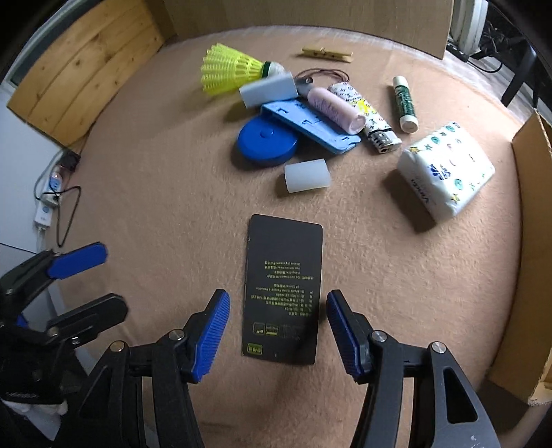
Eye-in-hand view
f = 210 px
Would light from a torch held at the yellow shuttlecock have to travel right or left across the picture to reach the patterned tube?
right

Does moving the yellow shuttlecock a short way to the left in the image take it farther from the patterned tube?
yes

